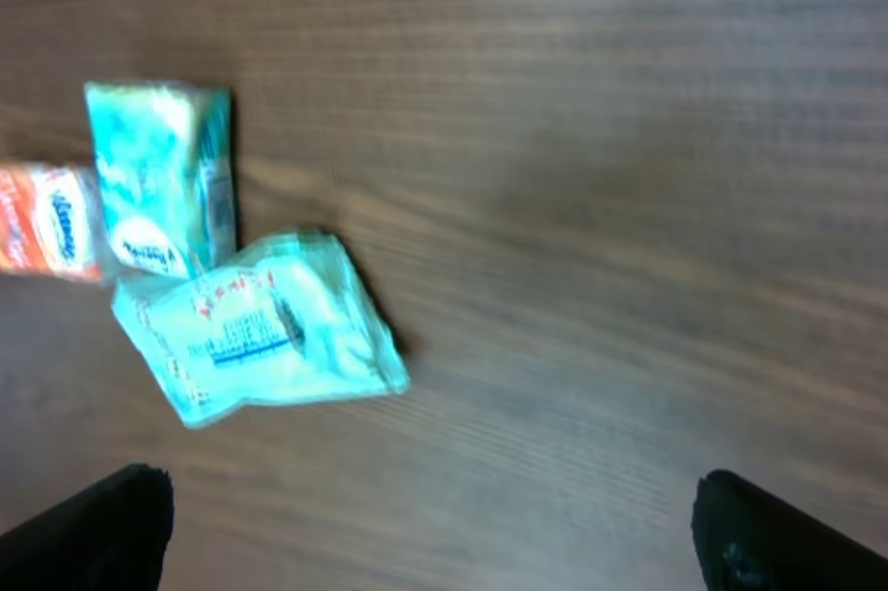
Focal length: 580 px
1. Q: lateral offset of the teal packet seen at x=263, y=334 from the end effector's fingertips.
About 69 mm to the left, I think.
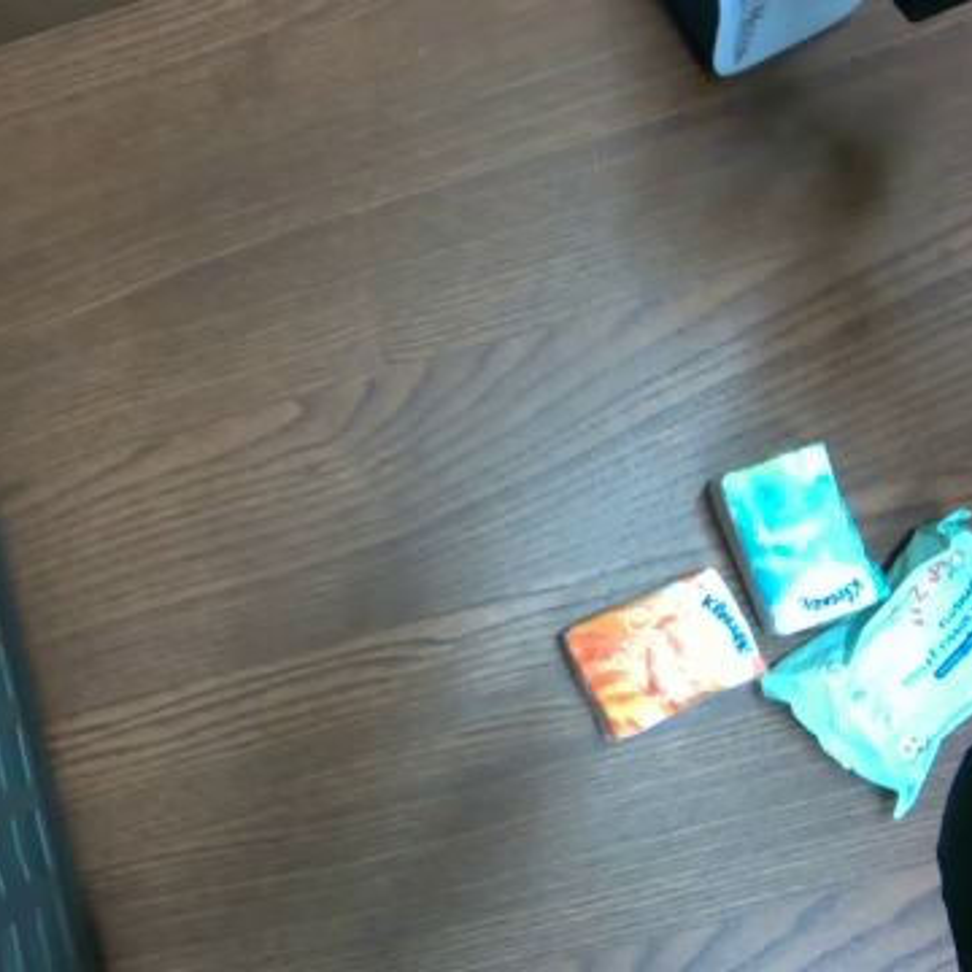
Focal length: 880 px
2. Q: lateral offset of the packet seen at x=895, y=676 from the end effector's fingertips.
About 200 mm to the right, I think.
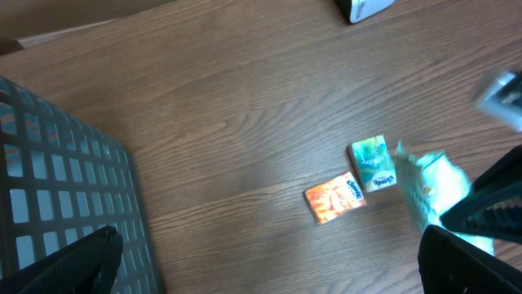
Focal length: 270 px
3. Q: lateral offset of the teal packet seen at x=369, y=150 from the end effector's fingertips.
About 155 mm to the right, I think.
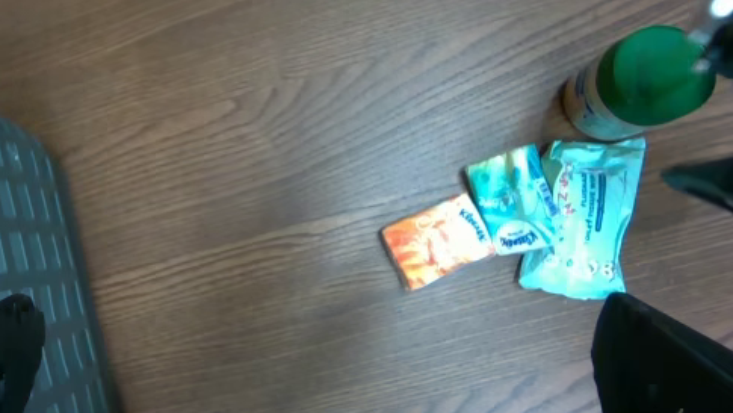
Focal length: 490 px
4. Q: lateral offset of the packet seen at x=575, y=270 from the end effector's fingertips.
About 205 mm to the right, I think.
